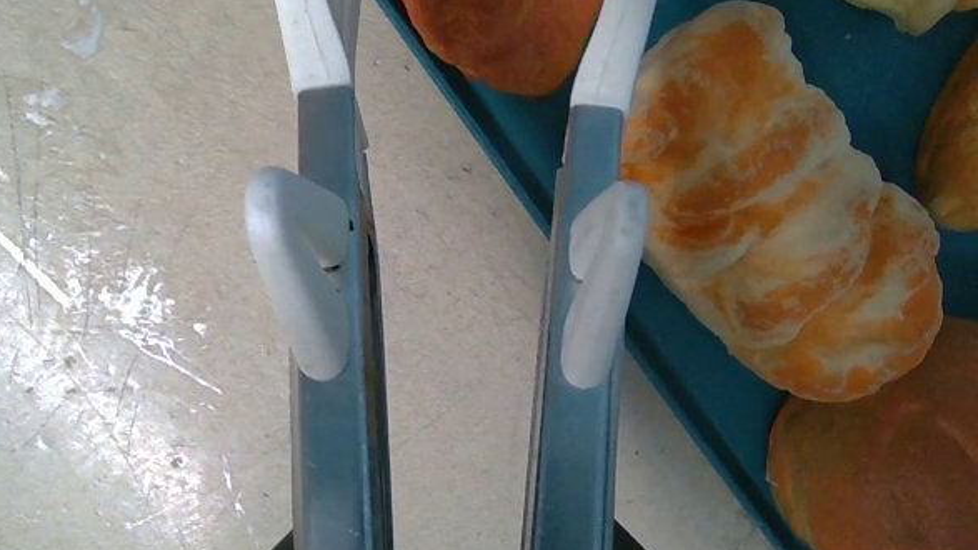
**Question:** To line up the gripper with the golden-orange toy pastry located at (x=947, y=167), which way, right or left, should the gripper be moved in the camera's view?
**Answer:** right

**Question:** If you push the golden-orange toy pastry sideways from its left side, as seen from the camera, does it move away from the gripper or toward the gripper?
**Answer:** away from the gripper

